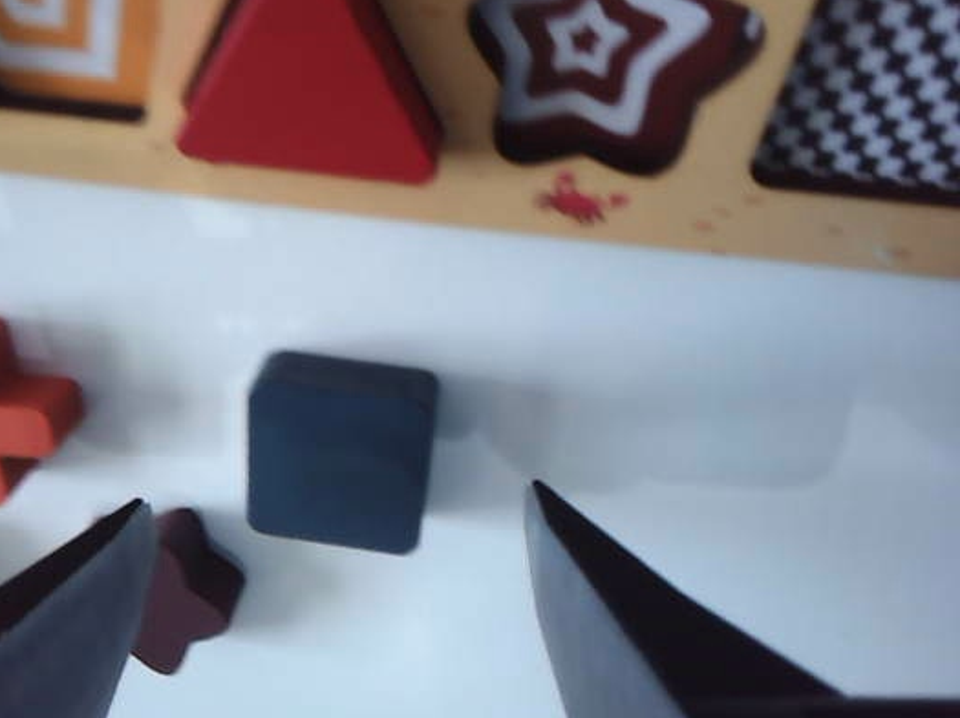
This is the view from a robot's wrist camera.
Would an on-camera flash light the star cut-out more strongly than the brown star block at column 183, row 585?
yes

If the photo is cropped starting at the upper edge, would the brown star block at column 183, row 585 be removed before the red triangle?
no

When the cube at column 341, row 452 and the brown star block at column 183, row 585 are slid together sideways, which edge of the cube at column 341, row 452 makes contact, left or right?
left

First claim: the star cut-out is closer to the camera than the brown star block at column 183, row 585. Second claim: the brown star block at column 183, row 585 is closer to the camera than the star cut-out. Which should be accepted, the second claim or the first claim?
the first claim

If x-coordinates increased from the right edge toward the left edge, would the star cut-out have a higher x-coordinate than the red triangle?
no

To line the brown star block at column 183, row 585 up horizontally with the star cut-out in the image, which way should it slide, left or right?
right

